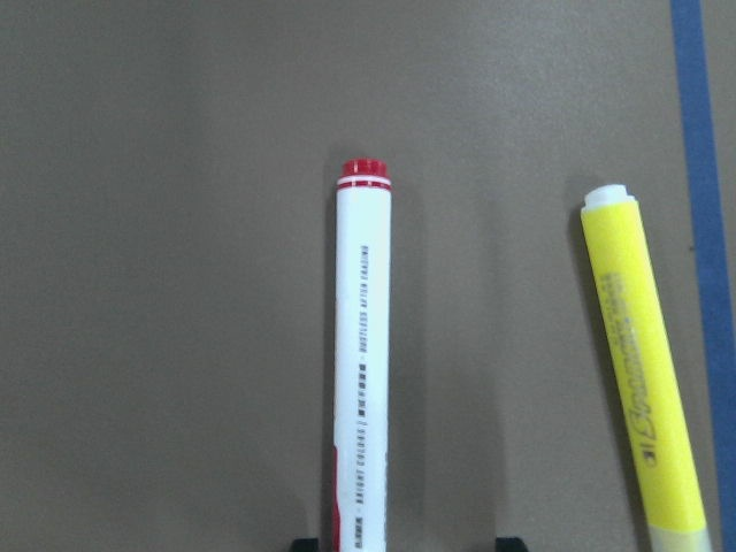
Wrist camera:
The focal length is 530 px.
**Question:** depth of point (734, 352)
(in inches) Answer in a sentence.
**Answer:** The estimated depth of point (734, 352) from the camera is 6.4 inches.

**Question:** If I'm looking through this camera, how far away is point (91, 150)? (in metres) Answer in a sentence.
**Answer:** The estimated depth of point (91, 150) from the camera is 0.159 metres.

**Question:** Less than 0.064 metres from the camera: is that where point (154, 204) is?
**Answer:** no

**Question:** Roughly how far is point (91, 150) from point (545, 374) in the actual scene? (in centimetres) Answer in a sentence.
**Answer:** Measured in 3D, the distance from point (91, 150) to point (545, 374) is 15.1 centimetres.

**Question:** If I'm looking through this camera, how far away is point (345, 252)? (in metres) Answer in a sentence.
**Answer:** The camera sees point (345, 252) at a depth of 0.149 metres.

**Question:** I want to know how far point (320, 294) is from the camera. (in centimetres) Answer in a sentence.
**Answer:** The distance between the lens and point (320, 294) is 15.9 centimetres.

